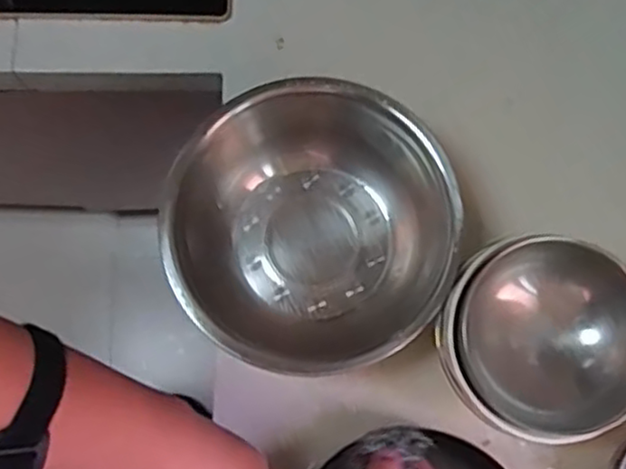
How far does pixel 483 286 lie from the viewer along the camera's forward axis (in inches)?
20.88

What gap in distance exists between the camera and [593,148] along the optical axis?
71.0 cm

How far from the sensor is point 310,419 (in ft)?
2.029

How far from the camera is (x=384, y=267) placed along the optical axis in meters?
0.620

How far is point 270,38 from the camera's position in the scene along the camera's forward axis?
0.665 metres

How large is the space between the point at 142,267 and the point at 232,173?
3.054ft

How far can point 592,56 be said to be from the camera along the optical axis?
0.697 metres

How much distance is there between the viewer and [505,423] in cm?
50.7

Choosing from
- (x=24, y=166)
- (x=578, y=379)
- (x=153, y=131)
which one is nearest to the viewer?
(x=578, y=379)

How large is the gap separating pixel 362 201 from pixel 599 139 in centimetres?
26.1

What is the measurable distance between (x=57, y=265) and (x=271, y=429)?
965 mm

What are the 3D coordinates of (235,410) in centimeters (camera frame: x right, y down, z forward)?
(-6.8, 15.5, 62.2)

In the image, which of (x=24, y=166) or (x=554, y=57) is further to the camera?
(x=24, y=166)

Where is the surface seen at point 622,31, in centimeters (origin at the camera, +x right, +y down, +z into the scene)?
(30.2, -19.9, 68.3)

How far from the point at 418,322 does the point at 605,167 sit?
12.19 inches

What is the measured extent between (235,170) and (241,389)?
19.3 centimetres

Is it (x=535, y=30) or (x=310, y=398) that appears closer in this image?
(x=310, y=398)

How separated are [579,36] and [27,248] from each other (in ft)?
3.691

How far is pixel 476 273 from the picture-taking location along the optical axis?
0.515m

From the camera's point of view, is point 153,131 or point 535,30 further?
point 153,131

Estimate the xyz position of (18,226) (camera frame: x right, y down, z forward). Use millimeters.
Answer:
(-582, -16, 1389)

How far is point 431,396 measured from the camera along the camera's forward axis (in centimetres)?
59.6

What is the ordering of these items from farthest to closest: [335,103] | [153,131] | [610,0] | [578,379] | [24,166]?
[24,166] > [153,131] > [610,0] > [335,103] > [578,379]
